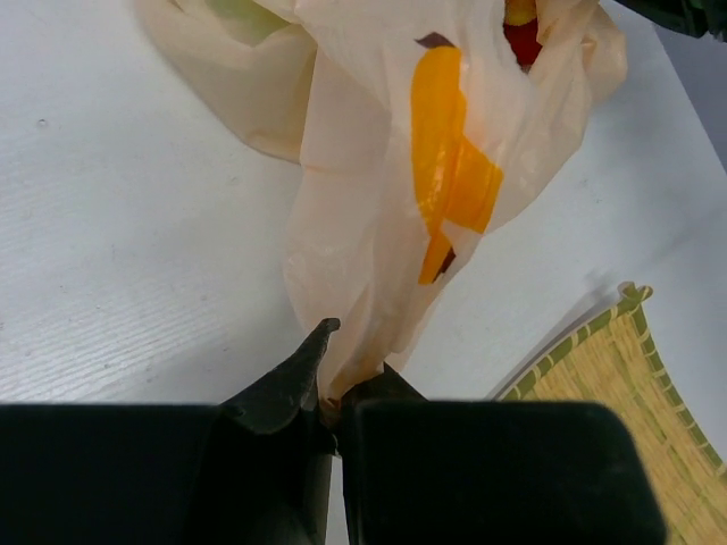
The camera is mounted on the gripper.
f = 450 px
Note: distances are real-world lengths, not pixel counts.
* **line length pixel [55, 103] to pixel [602, 174]:** 34 centimeters
* **depth offset pixel [635, 156] relative to pixel [143, 529]:** 32 centimeters
* **pixel [266, 23] depth value:** 23 centimeters
* **pixel [461, 380] range from camera:** 24 centimeters
* **pixel [156, 44] camera depth:** 22 centimeters
* **camera depth of pixel [55, 103]:** 20 centimeters
* **pixel [602, 174] range from camera:** 33 centimeters
